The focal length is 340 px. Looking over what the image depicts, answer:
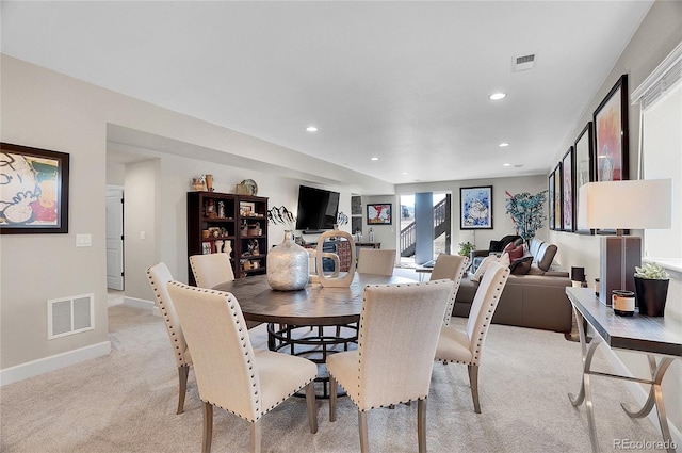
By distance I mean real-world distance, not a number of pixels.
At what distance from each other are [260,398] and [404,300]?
0.78 metres

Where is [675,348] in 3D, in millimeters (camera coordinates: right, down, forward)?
(1201, 437, 1212)

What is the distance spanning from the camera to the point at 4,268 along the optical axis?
2.57 m

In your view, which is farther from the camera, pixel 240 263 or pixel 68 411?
pixel 240 263

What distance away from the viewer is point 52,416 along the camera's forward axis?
6.98ft

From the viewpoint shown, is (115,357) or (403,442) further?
(115,357)

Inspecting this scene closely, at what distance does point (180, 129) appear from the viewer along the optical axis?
3.76 metres

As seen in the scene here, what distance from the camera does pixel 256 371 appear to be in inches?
58.6

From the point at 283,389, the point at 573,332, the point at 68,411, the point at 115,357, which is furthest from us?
the point at 573,332

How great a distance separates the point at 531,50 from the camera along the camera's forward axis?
7.93ft

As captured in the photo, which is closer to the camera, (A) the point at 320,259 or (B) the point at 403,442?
(B) the point at 403,442

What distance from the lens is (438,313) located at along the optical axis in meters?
1.54

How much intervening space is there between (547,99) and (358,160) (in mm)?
3355

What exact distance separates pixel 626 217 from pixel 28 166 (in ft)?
13.1

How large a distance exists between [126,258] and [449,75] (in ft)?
16.6

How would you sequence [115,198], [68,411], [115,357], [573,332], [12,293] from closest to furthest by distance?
[68,411], [12,293], [115,357], [573,332], [115,198]

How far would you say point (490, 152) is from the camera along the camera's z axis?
224 inches

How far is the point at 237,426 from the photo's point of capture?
1974 millimetres

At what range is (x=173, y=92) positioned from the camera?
3.18 m

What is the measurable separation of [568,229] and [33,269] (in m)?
5.83

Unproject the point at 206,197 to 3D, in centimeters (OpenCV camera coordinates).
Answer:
(-195, -42, 487)

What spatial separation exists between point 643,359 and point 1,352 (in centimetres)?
454

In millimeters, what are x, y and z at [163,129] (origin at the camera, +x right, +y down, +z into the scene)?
(-1889, -1032, 3588)
